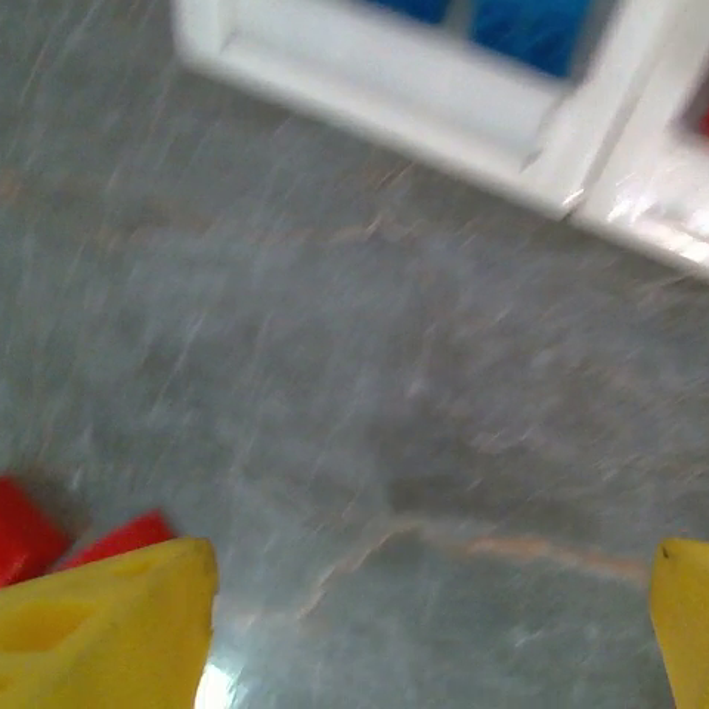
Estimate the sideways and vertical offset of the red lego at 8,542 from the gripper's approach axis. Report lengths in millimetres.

To center the red lego at 8,542 on the tool axis, the gripper moves 117 mm to the left and 43 mm down.

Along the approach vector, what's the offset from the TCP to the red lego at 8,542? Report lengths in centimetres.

4.9 cm more.

